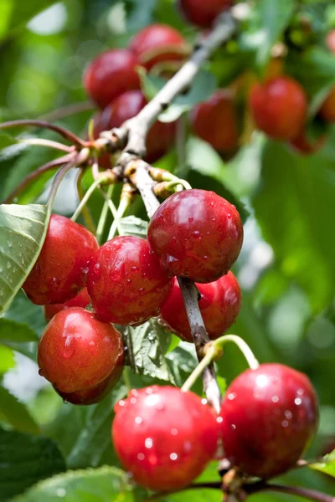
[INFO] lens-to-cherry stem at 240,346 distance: 8.2 inches
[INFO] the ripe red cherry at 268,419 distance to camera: 7.5 inches
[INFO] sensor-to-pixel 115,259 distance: 8.9 inches
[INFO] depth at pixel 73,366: 8.8 inches
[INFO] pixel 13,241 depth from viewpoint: 9.2 inches
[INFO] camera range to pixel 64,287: 9.4 inches
